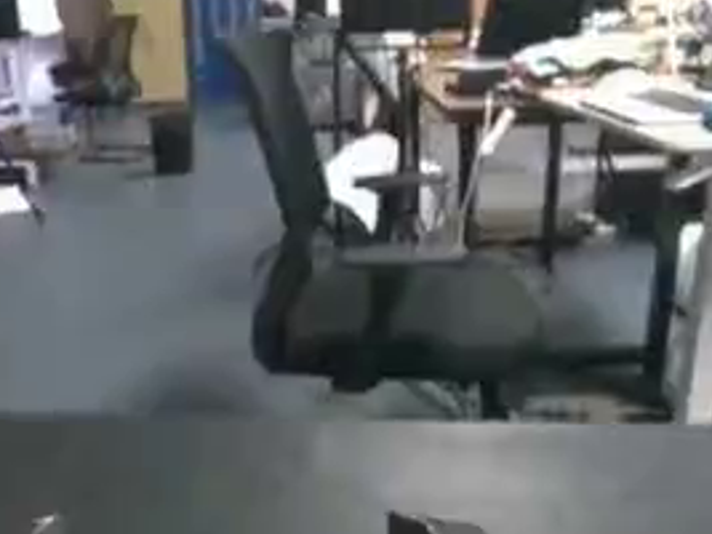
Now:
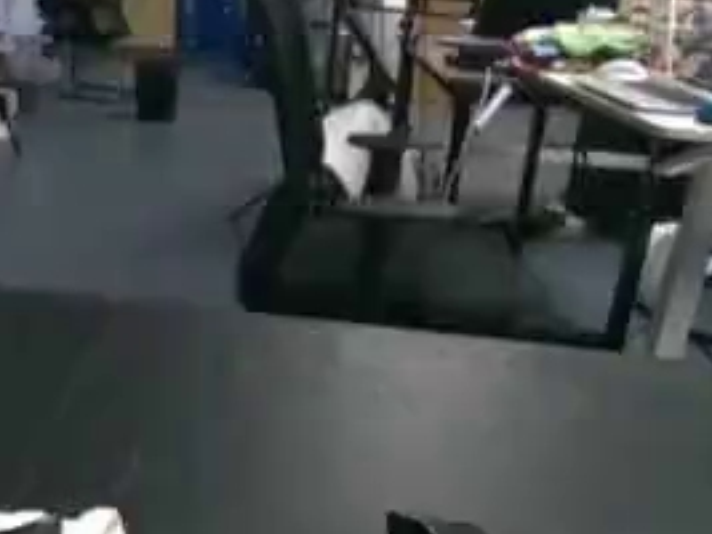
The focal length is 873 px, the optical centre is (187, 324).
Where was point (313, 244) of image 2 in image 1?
[322, 296]
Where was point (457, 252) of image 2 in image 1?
[472, 287]
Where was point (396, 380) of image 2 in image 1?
[355, 490]
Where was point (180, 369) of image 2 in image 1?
[129, 500]
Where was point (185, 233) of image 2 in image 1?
[209, 287]
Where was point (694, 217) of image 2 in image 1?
out of view
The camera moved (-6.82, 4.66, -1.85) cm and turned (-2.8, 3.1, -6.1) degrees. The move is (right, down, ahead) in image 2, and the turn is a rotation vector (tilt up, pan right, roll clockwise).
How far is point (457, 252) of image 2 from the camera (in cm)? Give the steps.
Match in image 1: (472, 287)
Lens distortion: small
Corrected for the turn = (472, 287) rotated by (2.8, -3.1, 6.1) degrees = (426, 273)
Parallax in x = 426 − 457 = -31 px
Pixels from centre = 426 − 187 = 239 px
Depth = (focal length × move right − pixels from centre × move ahead) ÷ parallax = (873 × (-6.82) − 239 × (-1.85)) ÷ (-31) = (-5953.86 − (-442.15)) ÷ (-31) = -5511.71 ÷ (-31) = 177.8 cm
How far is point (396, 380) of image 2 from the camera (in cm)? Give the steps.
Match in image 1: (355, 490)
Lens distortion: small
Corrected for the turn = (355, 490) rotated by (2.8, -3.1, 6.1) degrees = (289, 459)
Parallax in x = 289 − 396 = -107 px
Pixels from centre = 289 − 187 = 102 px
Depth = (focal length × move right − pixels from centre × move ahead) ÷ parallax = (873 × (-6.82) − 102 × (-1.85)) ÷ (-107) = (-5953.86 − (-188.7)) ÷ (-107) = -5765.16 ÷ (-107) = 53.9 cm
